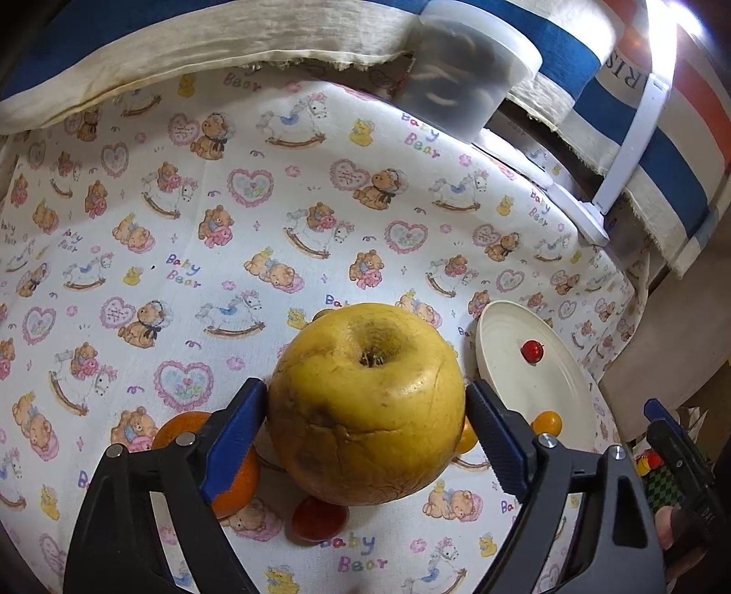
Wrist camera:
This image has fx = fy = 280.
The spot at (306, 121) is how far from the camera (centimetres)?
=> 15.0 cm
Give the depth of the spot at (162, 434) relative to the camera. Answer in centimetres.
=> 8.1 cm
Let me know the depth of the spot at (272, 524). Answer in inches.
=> 3.9 in
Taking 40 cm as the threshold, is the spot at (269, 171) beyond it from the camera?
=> no
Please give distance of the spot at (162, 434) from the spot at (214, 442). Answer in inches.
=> 1.6 in
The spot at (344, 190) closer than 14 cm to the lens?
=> no
